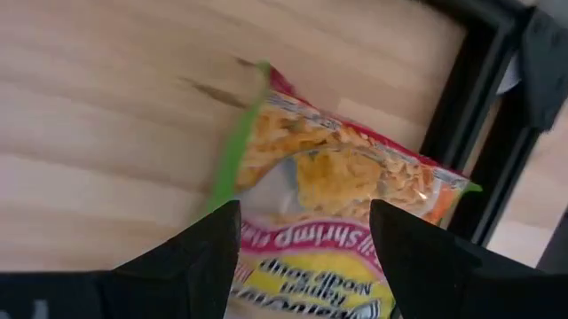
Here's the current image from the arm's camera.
displacement to the black frame rail at column 461, row 115, fingertip origin, gripper axes
(A) right: 4.4 in, up: 0.7 in and forward: 3.9 in (B) left: 4.4 in, up: 0.7 in and forward: 3.9 in
(A) right: 4.4 in, up: 0.7 in and forward: 3.9 in

Determine the axial distance between the fingertips and the yellow-orange-green Maruchan noodle packet at column 342, row 181.
(A) 1.9 in (B) 0.4 in (C) 1.1 in (D) 0.6 in
(C) 1.1 in

Should the jaws be shifted right to match up with the yellow-orange-green Maruchan noodle packet at column 342, row 181?
(A) No (B) Yes
(B) Yes

